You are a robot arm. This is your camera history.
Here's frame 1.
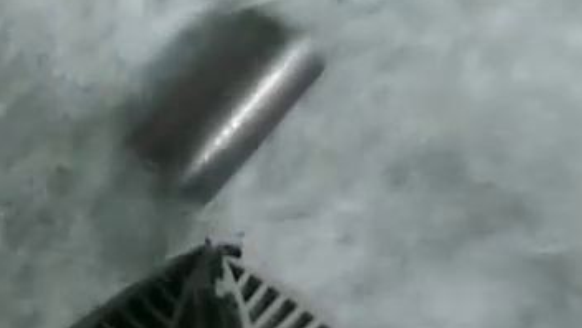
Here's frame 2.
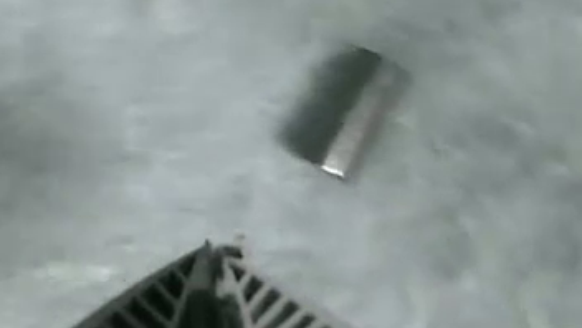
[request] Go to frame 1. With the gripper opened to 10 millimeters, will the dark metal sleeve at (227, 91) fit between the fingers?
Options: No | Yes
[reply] No
